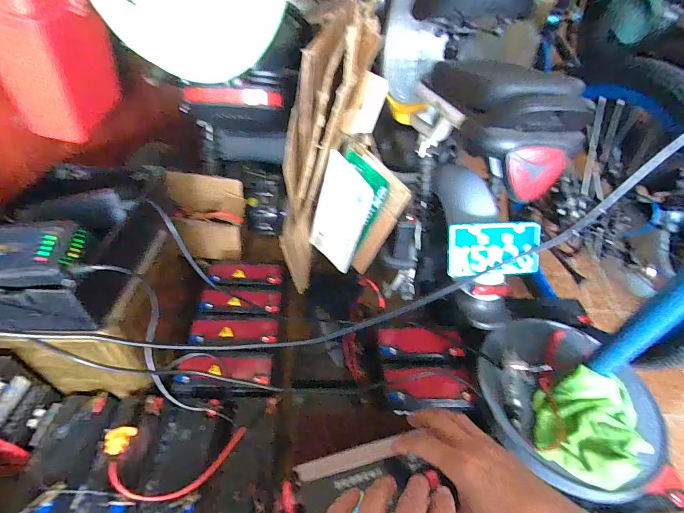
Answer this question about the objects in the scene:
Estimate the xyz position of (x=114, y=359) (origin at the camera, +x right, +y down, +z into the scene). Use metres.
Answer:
(-0.359, 0.162, 0.536)

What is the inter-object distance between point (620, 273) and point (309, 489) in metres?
1.01

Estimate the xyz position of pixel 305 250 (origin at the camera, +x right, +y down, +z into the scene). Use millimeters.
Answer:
(-82, -13, 758)

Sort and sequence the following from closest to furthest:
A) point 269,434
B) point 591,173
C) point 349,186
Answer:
point 269,434
point 349,186
point 591,173

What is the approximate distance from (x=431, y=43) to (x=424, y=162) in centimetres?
37.9

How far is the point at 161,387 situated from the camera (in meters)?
0.56

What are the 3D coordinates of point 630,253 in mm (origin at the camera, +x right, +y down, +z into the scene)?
(827, -10, 978)

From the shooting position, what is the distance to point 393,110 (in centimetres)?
97.7

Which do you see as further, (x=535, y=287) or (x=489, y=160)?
(x=535, y=287)

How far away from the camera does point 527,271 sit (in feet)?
1.97

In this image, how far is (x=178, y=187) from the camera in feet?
2.61

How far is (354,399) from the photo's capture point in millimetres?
675

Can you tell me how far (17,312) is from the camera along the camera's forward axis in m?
0.43

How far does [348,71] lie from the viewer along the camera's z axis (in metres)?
0.48

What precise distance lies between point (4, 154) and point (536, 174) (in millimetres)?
825

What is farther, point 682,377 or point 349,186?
point 682,377

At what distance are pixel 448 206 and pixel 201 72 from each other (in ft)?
1.67

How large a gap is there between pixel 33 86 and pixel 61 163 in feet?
0.47

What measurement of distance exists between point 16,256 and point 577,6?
104.7 centimetres

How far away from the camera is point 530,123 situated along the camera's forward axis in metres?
0.45

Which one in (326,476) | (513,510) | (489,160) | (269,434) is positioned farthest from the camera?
(269,434)

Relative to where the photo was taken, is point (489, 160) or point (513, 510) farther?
point (489, 160)

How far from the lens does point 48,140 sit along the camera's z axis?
614 mm
